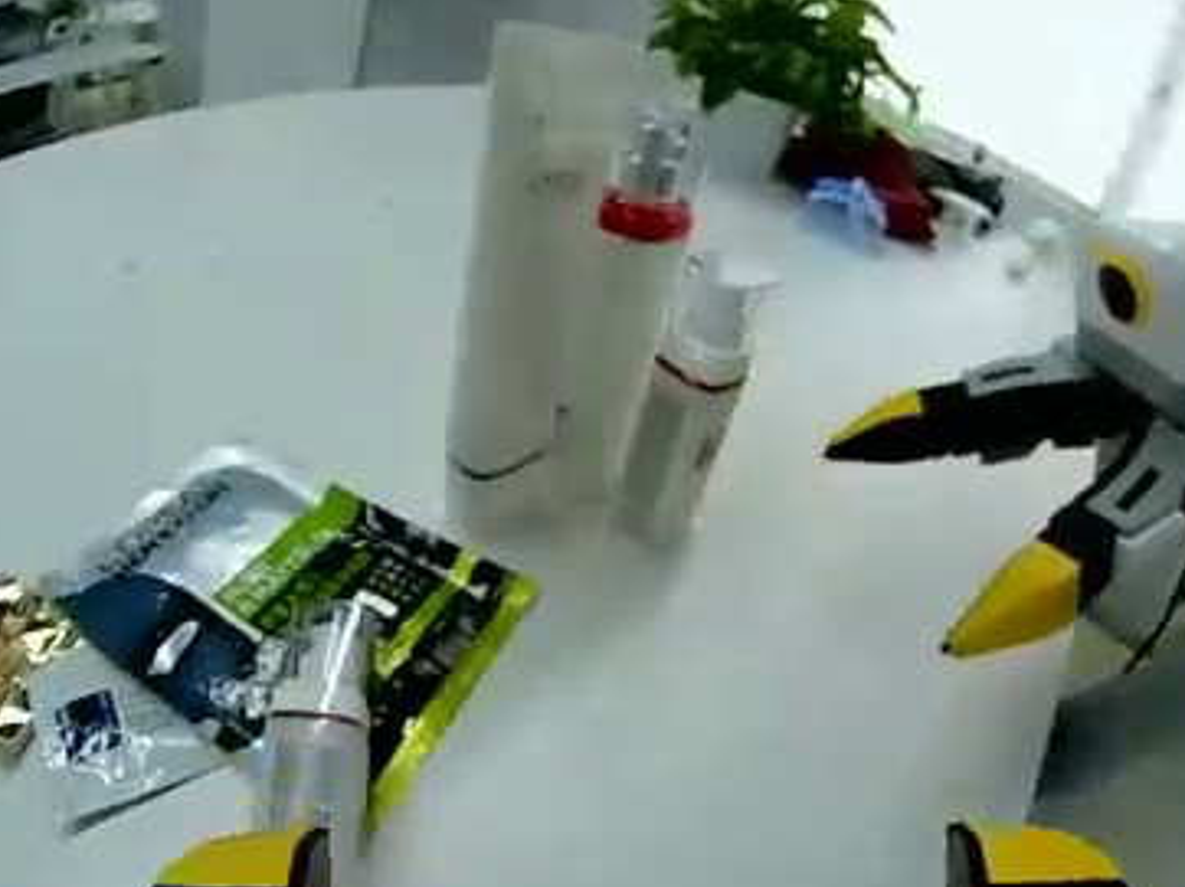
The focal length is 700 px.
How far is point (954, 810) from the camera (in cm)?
22.8
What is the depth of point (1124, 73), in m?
1.289
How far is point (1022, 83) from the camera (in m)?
1.508
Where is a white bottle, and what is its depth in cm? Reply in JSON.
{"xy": [698, 371], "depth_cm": 23.2}
